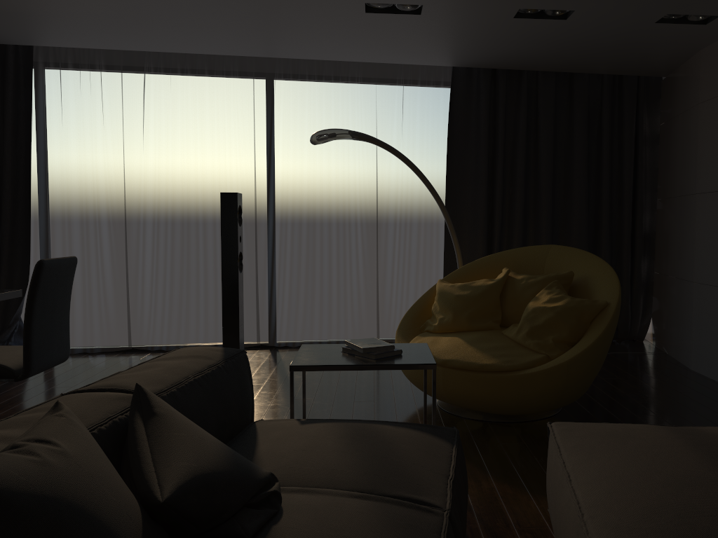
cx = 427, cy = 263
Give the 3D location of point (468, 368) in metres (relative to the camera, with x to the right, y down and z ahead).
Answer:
(0.23, 0.59, 3.44)

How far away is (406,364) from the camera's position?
2.54 meters

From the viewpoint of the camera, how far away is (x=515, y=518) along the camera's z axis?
239 cm

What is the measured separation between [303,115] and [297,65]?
1.53ft

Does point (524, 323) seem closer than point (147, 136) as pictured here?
Yes

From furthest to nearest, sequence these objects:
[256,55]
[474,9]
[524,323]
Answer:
[256,55]
[474,9]
[524,323]

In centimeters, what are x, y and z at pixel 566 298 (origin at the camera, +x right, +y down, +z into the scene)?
(82, 21, 363)

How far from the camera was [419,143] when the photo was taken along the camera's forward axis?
5.76 meters

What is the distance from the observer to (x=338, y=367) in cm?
252

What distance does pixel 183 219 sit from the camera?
5.47 metres

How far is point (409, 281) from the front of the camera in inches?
231

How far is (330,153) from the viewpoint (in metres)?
5.60

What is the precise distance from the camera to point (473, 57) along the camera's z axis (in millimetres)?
5017

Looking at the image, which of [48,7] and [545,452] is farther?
[48,7]

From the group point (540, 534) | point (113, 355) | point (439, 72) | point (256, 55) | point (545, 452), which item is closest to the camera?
point (540, 534)

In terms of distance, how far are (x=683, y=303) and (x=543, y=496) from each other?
3065 millimetres

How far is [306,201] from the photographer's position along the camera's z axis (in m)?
5.64

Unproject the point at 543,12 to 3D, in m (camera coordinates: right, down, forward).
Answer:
(0.77, -1.66, 4.07)

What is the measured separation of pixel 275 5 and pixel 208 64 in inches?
73.1

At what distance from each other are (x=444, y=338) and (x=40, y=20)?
3453 millimetres

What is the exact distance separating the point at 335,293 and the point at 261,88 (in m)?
1.96

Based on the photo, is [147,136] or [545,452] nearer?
[545,452]

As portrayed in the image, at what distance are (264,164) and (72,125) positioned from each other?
1.61 m
